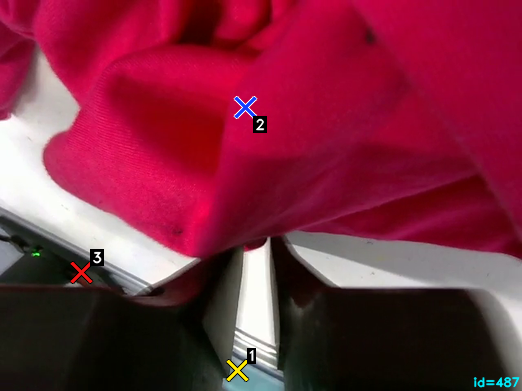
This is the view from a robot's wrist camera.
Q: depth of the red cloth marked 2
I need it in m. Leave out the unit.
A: 0.064
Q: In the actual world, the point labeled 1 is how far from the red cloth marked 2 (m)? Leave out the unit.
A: 0.374
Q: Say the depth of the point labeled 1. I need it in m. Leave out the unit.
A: 0.365
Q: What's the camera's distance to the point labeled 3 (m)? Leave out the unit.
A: 0.374
